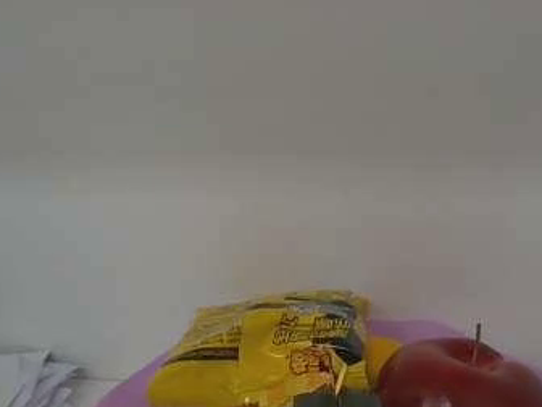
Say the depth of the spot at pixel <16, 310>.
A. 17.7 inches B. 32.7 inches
A
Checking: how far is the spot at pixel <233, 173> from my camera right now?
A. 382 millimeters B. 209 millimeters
A
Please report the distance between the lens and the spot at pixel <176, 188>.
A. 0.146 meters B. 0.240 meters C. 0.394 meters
C
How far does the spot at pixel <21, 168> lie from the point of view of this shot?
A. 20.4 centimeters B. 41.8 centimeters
B
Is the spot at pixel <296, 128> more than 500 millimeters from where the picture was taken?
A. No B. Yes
A
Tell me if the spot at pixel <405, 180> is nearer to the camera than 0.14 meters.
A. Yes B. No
B
